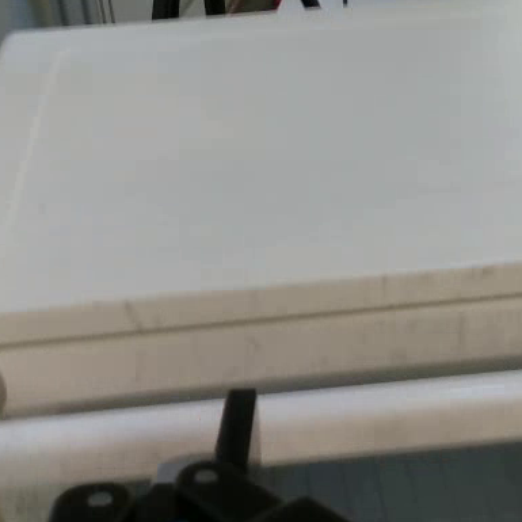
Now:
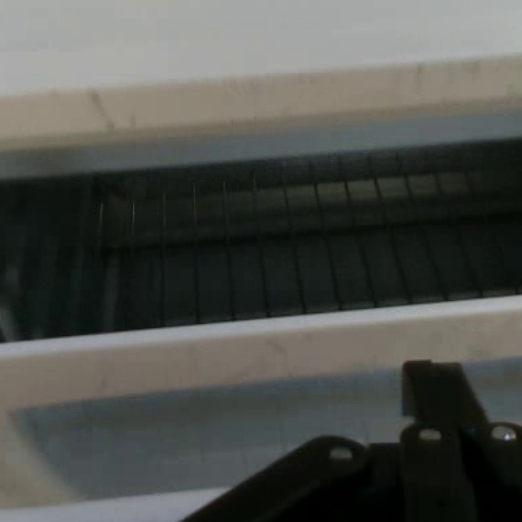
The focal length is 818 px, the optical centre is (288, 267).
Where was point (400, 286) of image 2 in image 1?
hidden
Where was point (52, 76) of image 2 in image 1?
[94, 289]
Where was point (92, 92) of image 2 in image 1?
[126, 302]
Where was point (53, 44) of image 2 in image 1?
[95, 260]
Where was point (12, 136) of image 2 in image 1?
[61, 335]
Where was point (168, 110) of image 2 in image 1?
[185, 313]
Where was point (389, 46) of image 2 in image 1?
[360, 261]
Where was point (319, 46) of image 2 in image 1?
[305, 261]
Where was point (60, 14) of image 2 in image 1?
[100, 233]
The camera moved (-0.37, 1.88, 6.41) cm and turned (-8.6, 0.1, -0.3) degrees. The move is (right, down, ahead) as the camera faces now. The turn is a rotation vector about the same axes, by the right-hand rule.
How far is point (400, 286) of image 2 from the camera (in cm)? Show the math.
In image 1: hidden, so can't triangulate
Depth ≈ 54.1 cm
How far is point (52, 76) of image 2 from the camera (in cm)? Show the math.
In image 1: (94, 289)
Lens distortion: small
With the camera's turn undone = (94, 289) rotated by (8.6, -0.1, 0.3) degrees = (91, 165)
Parallax in y = 165 − 76 = 89 px
Pixels from centre = 165 − 267 = -102 px
Depth = (focal length × move down − pixels from centre × move ahead) / parallax = (818 × 1.88 − (-102) × 6.41) / 89 = (1537.84 − (-653.82)) / 89 = 2191.66 / 89 = 24.6 cm
